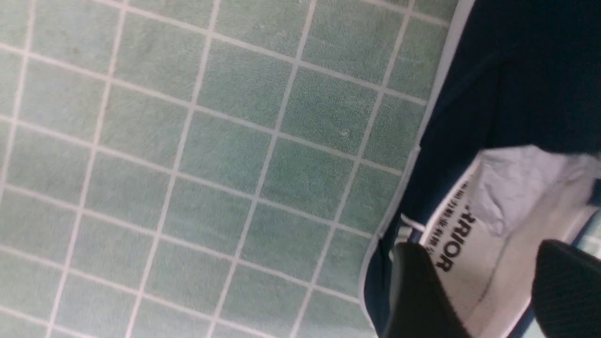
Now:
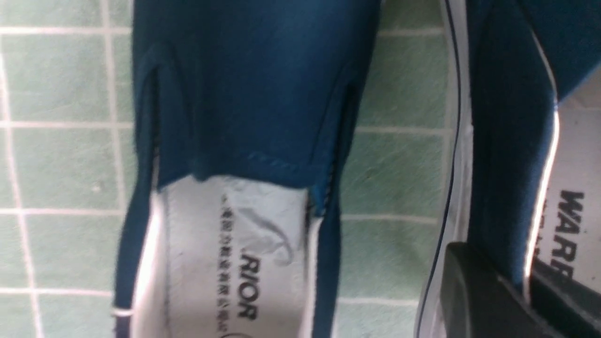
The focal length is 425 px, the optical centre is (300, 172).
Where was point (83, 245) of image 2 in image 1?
[315, 175]
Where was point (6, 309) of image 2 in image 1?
[225, 207]
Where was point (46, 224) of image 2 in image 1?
[291, 149]
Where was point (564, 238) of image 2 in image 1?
out of view
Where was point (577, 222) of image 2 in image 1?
out of view
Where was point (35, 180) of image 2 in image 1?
[299, 111]
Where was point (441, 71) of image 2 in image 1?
out of view
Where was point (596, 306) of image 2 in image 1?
on the gripper
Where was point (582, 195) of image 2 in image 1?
out of view
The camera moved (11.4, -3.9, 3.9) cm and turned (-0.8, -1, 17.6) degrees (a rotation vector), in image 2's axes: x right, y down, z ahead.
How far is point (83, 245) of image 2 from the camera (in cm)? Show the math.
In image 1: (315, 175)
Lens distortion: small
Without the rotation = (315, 175) rotated by (0.8, 1, -17.6) degrees = (322, 163)
Parallax in x = 322 - 83 = 239 px
Pixels from centre = 322 - 300 = 22 px
Depth = (focal length · move right - pixels from centre · move ahead) / parallax = (425 · 11.4 - 22 · 3.9) / 239 = (4845 - 85.8) / 239 = 4759.2 / 239 = 19.9 cm
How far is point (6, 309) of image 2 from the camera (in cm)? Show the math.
In image 1: (225, 207)
Lens distortion: small
Without the rotation = (225, 207) rotated by (0.8, 1, -17.6) degrees = (246, 221)
Parallax in x = 246 - 6 = 240 px
Pixels from centre = 246 - 300 = -54 px
Depth = (focal length · move right - pixels from centre · move ahead) / parallax = (425 · 11.4 - (-54) · 3.9) / 240 = (4845 - (-210.6)) / 240 = 5055.6 / 240 = 21.1 cm
